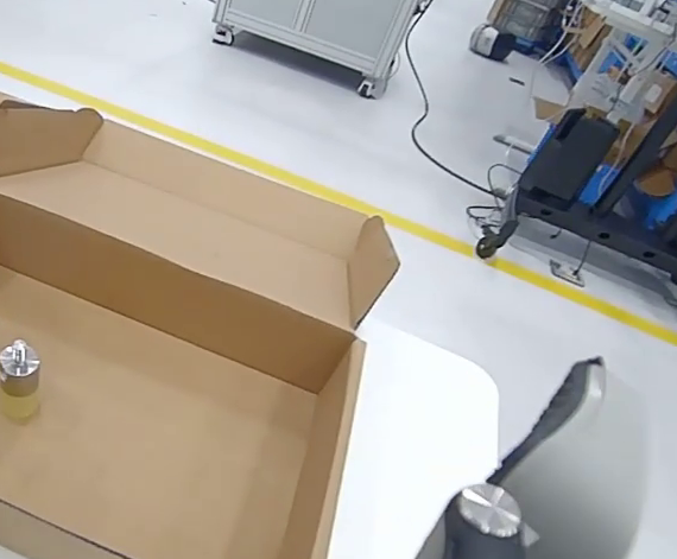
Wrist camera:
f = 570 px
* **depth of the spot at pixel column 277, row 198:** 0.62m
* **depth of the spot at pixel column 170, row 72:** 2.40m
* **depth of the spot at pixel column 393, row 226:** 1.93m
* **depth of the spot at pixel column 396, row 302:** 1.61m
